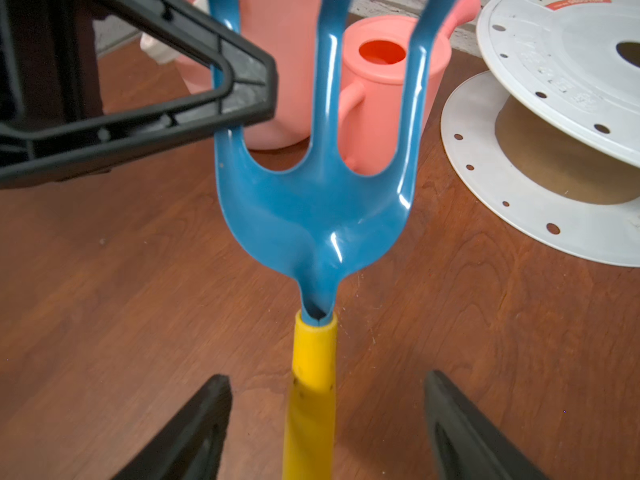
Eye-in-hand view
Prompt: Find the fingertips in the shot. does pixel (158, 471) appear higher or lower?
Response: Lower

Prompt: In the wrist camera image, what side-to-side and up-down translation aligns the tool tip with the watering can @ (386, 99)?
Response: Right 4.5 cm, then up 8.3 cm

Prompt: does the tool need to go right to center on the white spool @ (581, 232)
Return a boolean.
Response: True

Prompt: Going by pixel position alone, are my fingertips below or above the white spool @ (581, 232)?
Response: Below

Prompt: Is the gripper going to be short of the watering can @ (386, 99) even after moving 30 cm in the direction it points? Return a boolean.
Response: False

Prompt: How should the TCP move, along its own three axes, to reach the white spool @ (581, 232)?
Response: Right 24.8 cm, then down 2.8 cm, then forward 18.0 cm

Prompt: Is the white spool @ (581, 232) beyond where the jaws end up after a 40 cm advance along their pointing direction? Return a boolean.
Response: False

